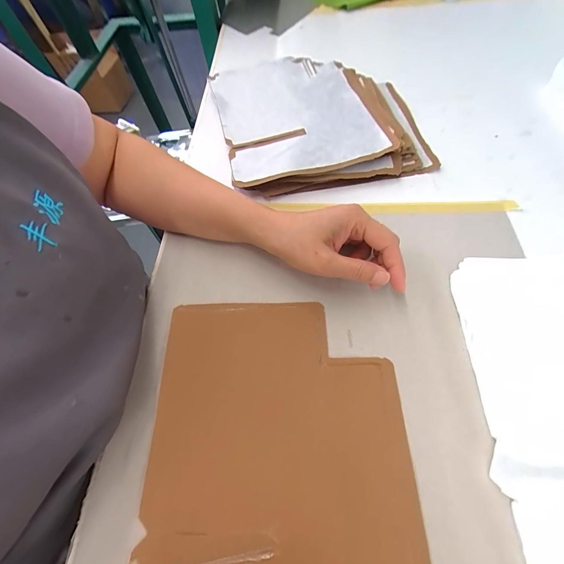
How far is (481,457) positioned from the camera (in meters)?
0.212

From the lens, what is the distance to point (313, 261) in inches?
9.97

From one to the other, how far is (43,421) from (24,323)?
0.170ft

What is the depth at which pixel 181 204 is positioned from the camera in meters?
0.296

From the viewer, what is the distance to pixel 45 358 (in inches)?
6.33

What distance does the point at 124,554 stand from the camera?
196 millimetres

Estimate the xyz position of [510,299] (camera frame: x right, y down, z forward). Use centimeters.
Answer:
(19.8, 1.5, 26.0)

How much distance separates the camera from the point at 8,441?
5.56 inches

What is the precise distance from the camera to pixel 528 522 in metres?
0.190

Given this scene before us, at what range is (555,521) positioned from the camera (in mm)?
188

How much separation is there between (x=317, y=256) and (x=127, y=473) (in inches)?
8.51

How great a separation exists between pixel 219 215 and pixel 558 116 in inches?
17.23

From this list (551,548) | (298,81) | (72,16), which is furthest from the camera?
(72,16)

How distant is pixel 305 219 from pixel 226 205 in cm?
7.8

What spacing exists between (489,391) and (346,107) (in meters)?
0.359

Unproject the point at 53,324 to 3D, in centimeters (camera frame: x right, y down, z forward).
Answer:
(-12.8, 2.4, 16.7)

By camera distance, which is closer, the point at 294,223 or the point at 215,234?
the point at 294,223

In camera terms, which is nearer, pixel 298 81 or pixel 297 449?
pixel 297 449

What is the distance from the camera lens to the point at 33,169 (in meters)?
0.173

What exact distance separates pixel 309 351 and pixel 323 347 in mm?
12

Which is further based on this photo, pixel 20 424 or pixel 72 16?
pixel 72 16

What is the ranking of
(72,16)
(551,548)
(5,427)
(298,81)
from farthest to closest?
(72,16)
(298,81)
(551,548)
(5,427)

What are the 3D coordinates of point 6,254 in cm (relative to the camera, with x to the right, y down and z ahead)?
(-13.9, -1.4, 15.1)
